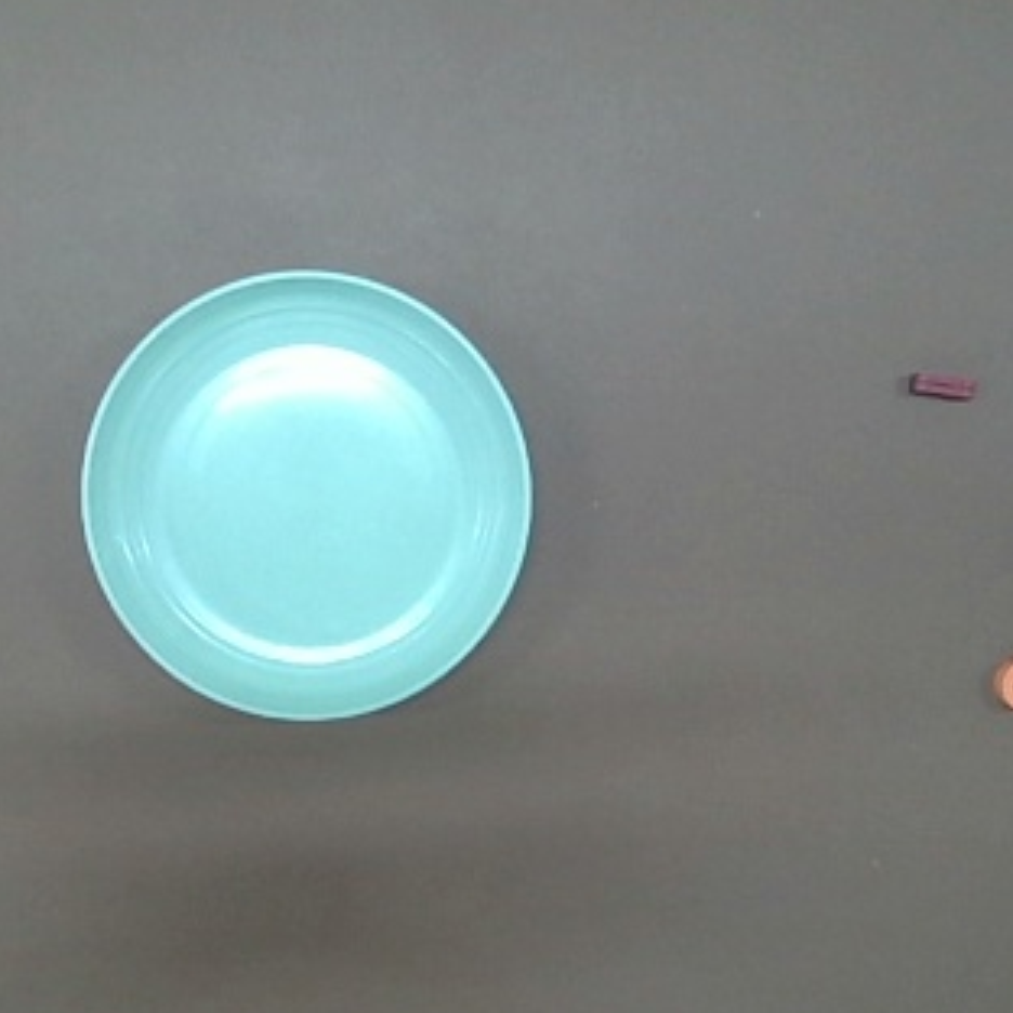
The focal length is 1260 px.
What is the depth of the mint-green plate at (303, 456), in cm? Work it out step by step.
Real span ≈ 19.7 cm
Edge pixels: (82, 496), (530, 496)
Span in pixels = 530 - 82 = 448 px
Distance from the camera = focal length · real span / span in pixels = 1260 · 19.7 / 448 = 55.4 cm
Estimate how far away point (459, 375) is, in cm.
55.3
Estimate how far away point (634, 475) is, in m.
0.577
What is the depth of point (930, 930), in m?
0.608
